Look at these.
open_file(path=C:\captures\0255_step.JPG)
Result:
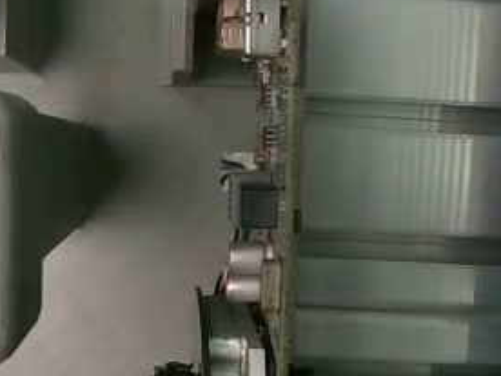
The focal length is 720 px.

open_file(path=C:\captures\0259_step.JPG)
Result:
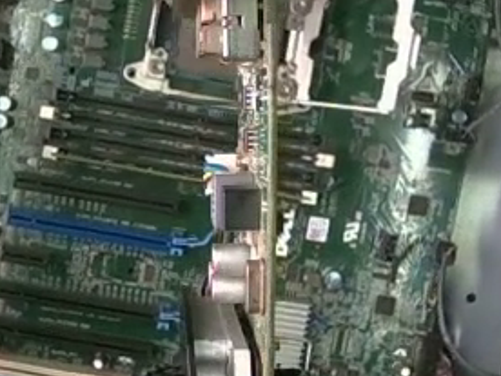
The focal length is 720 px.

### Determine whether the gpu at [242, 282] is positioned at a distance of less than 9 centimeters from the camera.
No.

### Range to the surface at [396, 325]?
Somewhere near 41.2 centimeters.

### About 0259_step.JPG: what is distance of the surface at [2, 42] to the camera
The surface at [2, 42] sits about 37.1 centimeters away.

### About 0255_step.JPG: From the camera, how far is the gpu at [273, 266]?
Depth: 13.8 centimeters.

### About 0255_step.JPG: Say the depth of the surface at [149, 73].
Depth: 20.7 centimeters.

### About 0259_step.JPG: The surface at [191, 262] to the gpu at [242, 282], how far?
Around 24.8 centimeters, point to point.

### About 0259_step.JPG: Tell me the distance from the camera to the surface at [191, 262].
39.5 centimeters from the camera.

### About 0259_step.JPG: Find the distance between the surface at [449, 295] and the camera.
Around 42.5 centimeters.

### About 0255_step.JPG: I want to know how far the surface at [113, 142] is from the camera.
Approximately 20.8 centimeters.

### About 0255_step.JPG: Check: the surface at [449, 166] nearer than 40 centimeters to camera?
Yes.

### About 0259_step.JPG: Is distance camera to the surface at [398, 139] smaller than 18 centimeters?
No.

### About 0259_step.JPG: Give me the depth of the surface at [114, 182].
That's 38.7 centimeters.

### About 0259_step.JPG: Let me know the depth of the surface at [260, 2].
It's 13.7 centimeters away.

